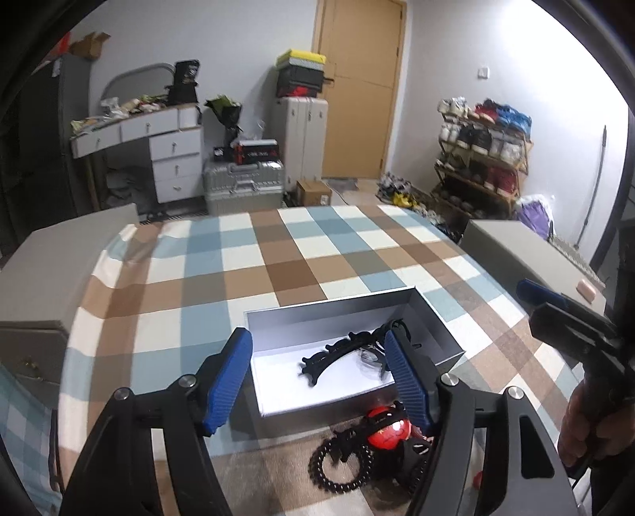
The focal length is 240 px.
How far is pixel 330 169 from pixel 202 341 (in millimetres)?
2232

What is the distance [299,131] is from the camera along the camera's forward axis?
1400mm

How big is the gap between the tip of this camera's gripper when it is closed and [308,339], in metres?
0.12

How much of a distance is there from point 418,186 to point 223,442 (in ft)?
7.72

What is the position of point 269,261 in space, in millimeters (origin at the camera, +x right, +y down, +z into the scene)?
(-75, -16, 376)

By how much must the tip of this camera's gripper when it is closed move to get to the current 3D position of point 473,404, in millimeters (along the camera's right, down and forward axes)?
(49, 7, -74)

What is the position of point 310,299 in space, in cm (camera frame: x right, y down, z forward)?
(-0.9, 3.7, 31.8)

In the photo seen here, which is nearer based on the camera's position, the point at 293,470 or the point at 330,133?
the point at 293,470

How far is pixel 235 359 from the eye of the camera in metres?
0.09

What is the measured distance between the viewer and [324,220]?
19.95 inches

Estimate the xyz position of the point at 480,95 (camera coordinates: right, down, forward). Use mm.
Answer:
(1203, -1305, 1141)

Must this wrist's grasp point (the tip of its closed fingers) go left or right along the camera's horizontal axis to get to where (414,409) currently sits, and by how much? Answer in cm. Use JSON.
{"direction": "right", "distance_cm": 3.3}

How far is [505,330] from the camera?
0.29 m

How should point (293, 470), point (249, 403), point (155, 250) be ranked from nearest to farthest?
point (293, 470), point (249, 403), point (155, 250)

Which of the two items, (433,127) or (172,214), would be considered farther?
(433,127)

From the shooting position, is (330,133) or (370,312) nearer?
(370,312)

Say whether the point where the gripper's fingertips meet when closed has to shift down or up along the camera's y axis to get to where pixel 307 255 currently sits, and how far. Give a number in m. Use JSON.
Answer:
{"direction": "up", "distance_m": 0.061}

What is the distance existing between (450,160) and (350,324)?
65.09 inches

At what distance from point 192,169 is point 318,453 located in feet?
5.36

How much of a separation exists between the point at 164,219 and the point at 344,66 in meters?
1.93

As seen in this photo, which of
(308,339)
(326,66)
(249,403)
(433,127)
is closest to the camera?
(249,403)

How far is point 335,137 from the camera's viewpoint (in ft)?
6.60

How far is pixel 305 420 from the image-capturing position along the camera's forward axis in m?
0.16

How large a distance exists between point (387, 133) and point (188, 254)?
7.921 ft

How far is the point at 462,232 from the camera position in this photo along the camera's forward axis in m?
1.44

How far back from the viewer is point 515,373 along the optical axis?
227 millimetres

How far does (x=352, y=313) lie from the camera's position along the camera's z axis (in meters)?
0.25
